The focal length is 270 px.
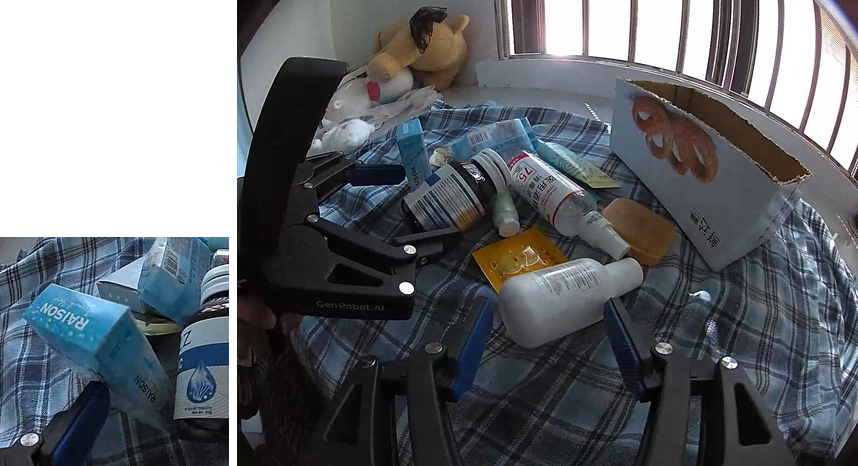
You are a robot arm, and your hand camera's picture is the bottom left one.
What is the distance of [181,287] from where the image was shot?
0.465ft

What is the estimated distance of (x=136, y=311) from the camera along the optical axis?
0.18 metres

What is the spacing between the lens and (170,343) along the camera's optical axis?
0.608ft

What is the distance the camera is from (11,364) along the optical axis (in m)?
0.24

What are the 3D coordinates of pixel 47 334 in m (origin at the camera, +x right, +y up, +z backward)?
(-0.029, 0.006, -0.113)

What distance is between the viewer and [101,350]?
0.307 feet

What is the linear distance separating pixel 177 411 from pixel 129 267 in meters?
0.13

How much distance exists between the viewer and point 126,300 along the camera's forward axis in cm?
18.3

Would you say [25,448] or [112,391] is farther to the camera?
[112,391]

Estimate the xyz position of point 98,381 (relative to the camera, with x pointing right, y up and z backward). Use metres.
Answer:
(-0.007, -0.012, -0.114)

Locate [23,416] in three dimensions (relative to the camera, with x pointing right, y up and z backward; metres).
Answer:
(-0.073, -0.050, -0.197)

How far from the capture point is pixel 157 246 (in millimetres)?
151

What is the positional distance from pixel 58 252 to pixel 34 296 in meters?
0.07

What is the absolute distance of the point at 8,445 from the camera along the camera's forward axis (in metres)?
0.18

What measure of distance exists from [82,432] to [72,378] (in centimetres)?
10.8

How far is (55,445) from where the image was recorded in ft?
0.27

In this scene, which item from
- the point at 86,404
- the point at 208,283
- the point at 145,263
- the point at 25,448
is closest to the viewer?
the point at 25,448

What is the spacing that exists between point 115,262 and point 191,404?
18.6cm

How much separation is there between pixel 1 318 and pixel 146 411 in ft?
0.69

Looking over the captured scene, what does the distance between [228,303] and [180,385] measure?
43 millimetres

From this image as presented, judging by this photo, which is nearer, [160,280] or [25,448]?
[25,448]

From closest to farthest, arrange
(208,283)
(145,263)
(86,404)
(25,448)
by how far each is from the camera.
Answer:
(25,448)
(86,404)
(208,283)
(145,263)

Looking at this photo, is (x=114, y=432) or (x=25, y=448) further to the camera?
(x=114, y=432)
